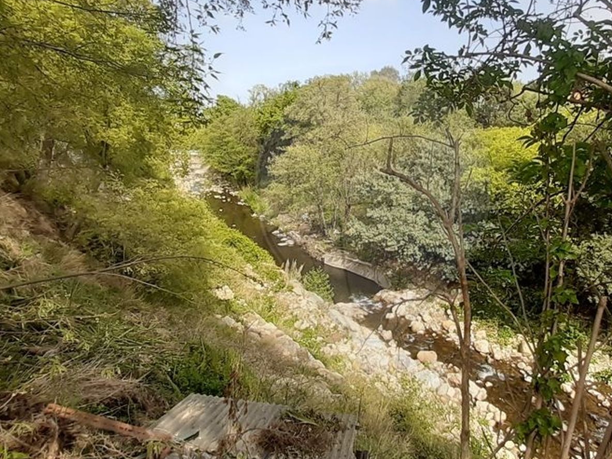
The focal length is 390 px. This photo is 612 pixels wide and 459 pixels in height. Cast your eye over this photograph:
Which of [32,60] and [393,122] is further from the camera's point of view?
[393,122]

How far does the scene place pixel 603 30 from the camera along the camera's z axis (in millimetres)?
1094

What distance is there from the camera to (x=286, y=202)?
16324 millimetres

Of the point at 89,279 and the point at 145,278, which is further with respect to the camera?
the point at 145,278

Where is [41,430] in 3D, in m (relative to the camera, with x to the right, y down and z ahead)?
(-1.16, 0.91, 2.03)

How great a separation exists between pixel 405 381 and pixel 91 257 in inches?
189

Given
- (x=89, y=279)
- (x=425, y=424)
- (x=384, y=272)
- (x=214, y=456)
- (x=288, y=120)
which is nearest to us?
(x=214, y=456)

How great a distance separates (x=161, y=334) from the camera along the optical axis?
375cm

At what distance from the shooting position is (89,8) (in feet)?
8.21

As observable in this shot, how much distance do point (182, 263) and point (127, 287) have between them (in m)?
0.88

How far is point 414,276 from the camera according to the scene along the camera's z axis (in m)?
10.7

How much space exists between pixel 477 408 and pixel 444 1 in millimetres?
5597

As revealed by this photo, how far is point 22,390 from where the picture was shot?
7.10ft

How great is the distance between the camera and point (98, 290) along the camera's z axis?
420 centimetres

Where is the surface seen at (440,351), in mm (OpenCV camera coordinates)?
(2760, 2449, 7520)

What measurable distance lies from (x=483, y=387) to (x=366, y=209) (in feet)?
22.7

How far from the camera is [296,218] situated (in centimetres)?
1755

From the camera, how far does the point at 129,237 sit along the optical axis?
18.4 ft

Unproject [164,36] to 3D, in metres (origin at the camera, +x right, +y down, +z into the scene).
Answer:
(-1.08, -1.54, 3.35)

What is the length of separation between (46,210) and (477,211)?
748 centimetres

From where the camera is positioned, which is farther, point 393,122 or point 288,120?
point 288,120

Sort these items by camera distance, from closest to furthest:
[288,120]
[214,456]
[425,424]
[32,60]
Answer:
[214,456] < [32,60] < [425,424] < [288,120]

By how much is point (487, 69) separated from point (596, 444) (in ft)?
4.73
